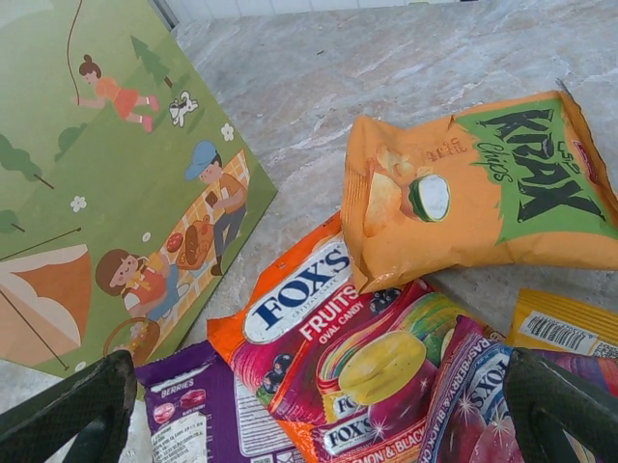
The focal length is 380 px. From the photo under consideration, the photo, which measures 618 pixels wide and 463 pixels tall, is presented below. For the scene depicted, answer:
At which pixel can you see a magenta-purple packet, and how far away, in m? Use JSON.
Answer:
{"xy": [483, 395], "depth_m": 0.153}

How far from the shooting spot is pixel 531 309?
204mm

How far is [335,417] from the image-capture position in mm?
197

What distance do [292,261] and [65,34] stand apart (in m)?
0.19

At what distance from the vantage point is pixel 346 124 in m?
0.38

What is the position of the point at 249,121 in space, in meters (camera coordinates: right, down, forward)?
(-0.074, -0.130, 0.441)

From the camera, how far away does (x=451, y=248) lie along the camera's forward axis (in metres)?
0.22

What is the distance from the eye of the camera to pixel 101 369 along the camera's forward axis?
8.1 cm

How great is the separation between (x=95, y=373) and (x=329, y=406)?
14.7 cm

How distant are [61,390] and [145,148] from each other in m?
0.19

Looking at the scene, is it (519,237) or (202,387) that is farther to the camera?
(202,387)

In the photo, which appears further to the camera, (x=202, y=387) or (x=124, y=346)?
(x=124, y=346)

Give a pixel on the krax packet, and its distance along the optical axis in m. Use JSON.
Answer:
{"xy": [473, 193], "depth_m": 0.229}

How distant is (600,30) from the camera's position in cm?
33.2

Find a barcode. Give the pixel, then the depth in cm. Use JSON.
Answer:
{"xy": [565, 328], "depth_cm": 19.0}

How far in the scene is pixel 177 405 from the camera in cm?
23.2

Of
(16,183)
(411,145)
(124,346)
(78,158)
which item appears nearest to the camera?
(16,183)

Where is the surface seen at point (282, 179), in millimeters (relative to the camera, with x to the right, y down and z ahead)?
(-29, -51, 368)

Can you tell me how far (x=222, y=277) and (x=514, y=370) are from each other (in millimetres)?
266

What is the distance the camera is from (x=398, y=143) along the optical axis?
0.30 m
